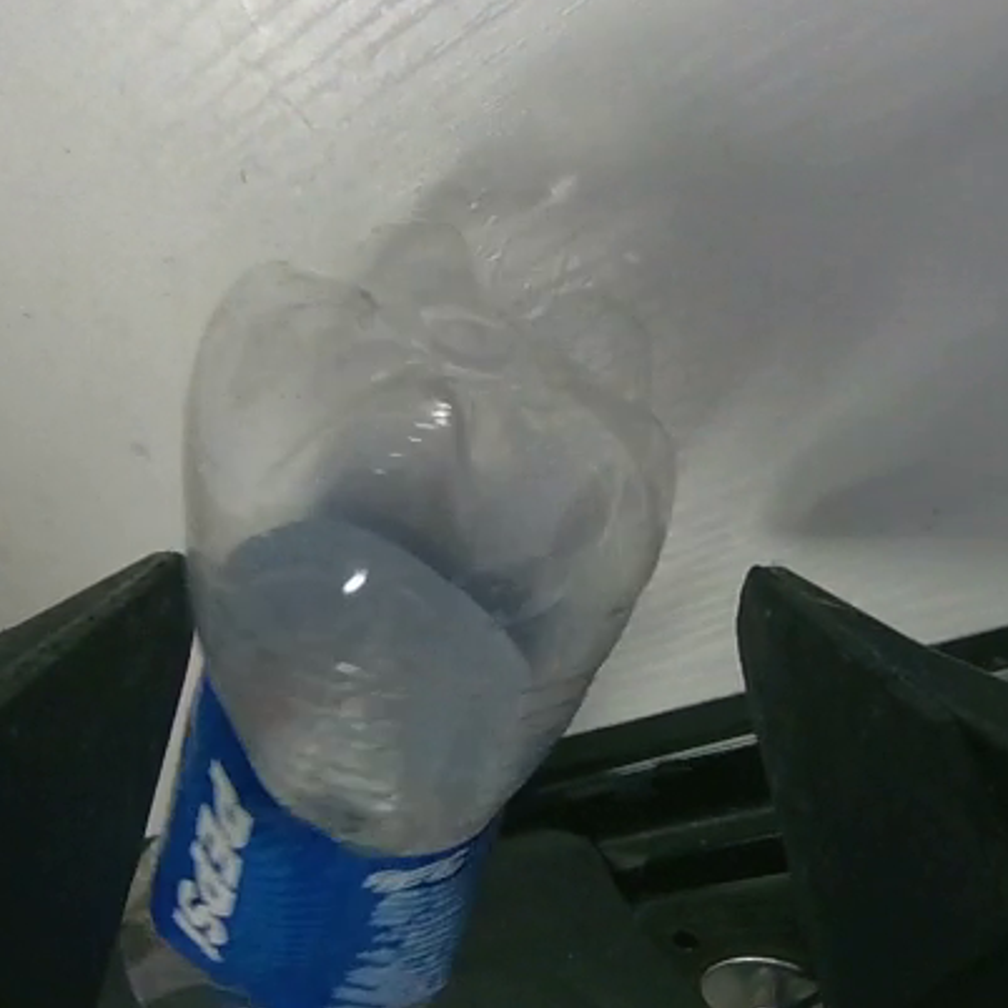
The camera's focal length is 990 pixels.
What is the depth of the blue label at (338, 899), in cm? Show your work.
Real size: about 5.0 cm
Edge pixels: (174, 813), (449, 958)
Apparent size = sqrt((449 - 174)^2 + (958 - 813)^2) = 311 px
Depth = focal length * real size / apparent size = 990 * 5.0 / 311 = 15.9 cm
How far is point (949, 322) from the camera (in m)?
0.131
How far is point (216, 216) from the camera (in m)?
0.153
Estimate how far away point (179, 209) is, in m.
0.154
